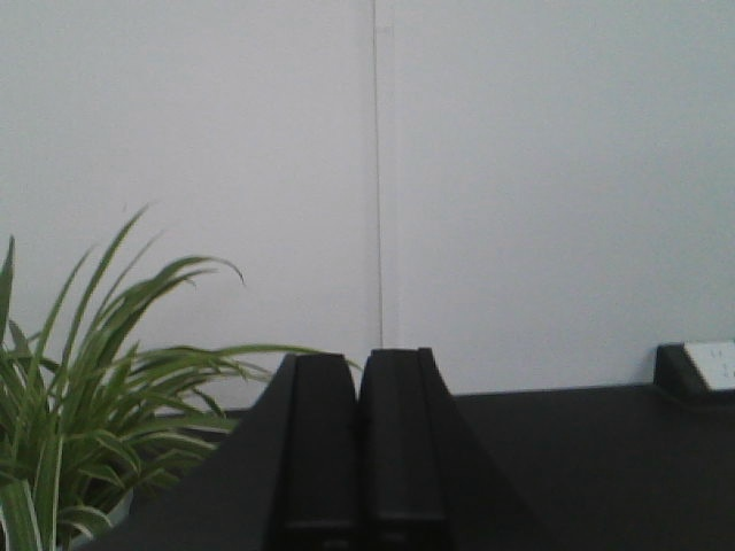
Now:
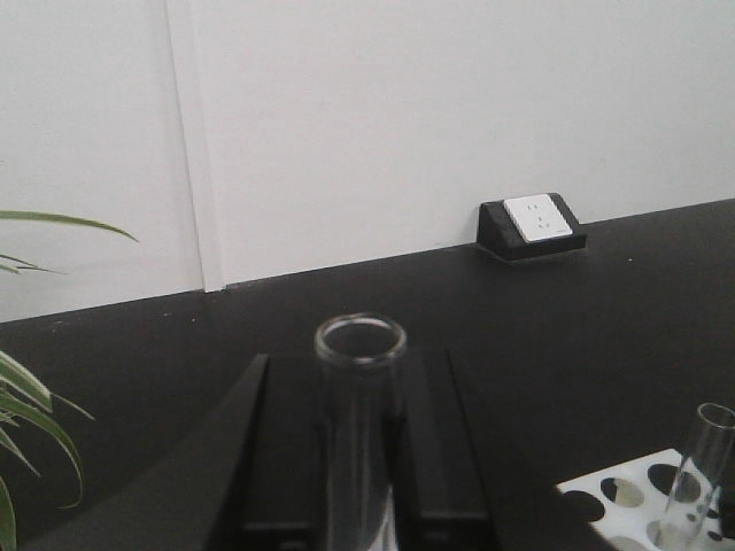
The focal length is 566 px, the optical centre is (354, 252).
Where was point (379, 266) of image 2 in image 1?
[547, 398]
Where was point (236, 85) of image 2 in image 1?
[427, 228]
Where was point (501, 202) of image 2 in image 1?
[681, 346]
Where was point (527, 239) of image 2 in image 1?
[710, 387]
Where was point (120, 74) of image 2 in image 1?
[338, 218]
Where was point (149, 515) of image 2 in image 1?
on the gripper
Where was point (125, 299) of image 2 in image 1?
hidden
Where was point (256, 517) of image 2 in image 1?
on the gripper
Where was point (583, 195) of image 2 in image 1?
out of view
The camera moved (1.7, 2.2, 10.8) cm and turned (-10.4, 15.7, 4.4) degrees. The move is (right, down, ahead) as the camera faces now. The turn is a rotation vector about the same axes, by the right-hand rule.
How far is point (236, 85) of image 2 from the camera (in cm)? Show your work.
Match in image 1: (427, 228)
Lens distortion: small
With the camera's turn undone = (427, 228) rotated by (10.4, -15.7, -4.4) degrees = (264, 123)
Disparity in y = 123 − 85 = 38 px
Pixels from centre = 123 − 252 = -129 px
Depth = (focal length × move down − pixels from centre × move ahead) ÷ disparity = (566 × 2.2 − (-129) × 10.8) ÷ 38 = (1245.2 − (-1393.2)) ÷ 38 = 2638.4 ÷ 38 = 69.4 cm
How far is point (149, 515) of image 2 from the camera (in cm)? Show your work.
Match in image 1: it moves with the camera, so can't triangulate
Estimated depth ≈ 6.7 cm
